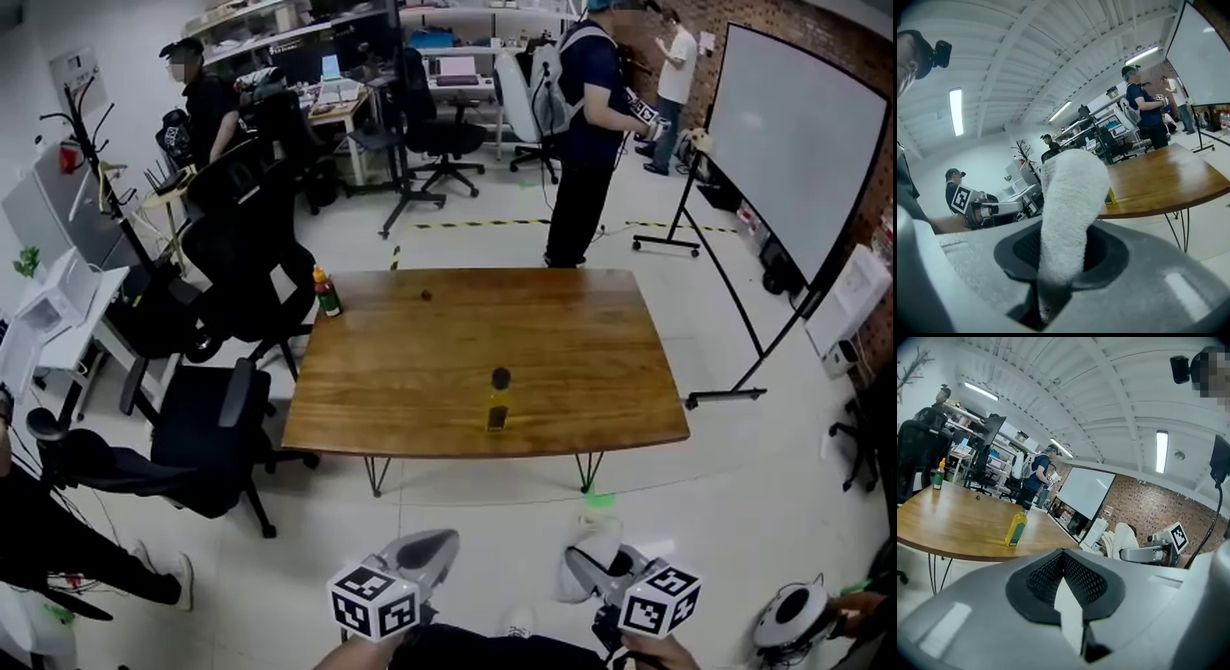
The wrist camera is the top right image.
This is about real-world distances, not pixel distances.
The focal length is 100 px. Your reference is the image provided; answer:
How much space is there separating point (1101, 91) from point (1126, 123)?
130.15 inches

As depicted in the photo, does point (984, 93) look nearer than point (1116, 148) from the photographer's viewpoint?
Yes

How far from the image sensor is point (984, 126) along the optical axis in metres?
2.327

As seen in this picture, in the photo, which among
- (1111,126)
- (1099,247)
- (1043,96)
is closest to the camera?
(1099,247)

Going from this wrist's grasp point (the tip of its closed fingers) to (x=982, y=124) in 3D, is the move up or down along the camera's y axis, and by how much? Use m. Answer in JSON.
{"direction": "up", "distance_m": 1.115}

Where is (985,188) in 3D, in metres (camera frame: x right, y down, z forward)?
(-1.994, 0.552, 2.093)

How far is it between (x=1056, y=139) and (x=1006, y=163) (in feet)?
8.168

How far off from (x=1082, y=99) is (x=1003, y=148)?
3560 mm

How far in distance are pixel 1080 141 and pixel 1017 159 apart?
2.115 metres

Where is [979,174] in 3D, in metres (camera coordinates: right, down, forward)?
(-2.178, 0.208, 2.093)

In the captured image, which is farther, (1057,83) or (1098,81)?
(1098,81)

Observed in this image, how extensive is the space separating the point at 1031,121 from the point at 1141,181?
422.7 centimetres

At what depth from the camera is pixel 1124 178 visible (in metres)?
0.531

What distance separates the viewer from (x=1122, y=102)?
103.3cm

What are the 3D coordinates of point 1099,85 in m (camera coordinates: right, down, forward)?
(1.386, -3.190, 3.106)

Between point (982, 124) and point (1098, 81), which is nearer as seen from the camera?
point (982, 124)

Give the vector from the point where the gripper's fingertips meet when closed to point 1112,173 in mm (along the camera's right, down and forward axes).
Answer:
(365, 1, 567)

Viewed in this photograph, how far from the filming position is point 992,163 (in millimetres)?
2400

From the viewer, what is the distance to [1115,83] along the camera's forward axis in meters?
2.840

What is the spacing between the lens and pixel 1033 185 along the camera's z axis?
6.542 feet

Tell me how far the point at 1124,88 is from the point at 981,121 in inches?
193.25

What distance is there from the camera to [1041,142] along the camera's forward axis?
12.179ft

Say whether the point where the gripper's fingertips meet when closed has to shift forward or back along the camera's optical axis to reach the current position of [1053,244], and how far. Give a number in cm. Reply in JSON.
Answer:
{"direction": "back", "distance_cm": 4.3}

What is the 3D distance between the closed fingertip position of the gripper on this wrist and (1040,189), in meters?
2.476

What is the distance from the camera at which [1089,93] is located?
3430 mm

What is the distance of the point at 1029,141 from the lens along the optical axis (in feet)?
10.978

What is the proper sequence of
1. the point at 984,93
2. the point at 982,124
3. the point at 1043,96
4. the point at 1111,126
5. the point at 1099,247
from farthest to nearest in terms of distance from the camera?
the point at 1111,126, the point at 1043,96, the point at 982,124, the point at 984,93, the point at 1099,247
